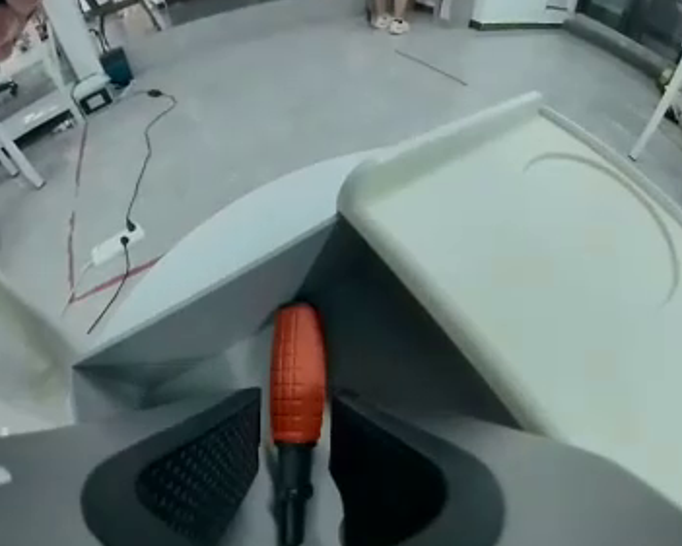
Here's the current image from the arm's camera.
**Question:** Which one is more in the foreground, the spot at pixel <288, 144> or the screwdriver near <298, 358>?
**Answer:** the screwdriver near <298, 358>

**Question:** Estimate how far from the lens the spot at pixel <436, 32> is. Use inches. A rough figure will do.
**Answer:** 90in

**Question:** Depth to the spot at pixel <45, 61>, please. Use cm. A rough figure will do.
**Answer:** 122cm

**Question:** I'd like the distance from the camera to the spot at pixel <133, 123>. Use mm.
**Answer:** 1450mm

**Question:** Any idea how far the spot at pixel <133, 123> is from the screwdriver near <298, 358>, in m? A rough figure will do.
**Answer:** 2.09m

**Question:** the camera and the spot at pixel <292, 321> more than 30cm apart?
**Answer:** no

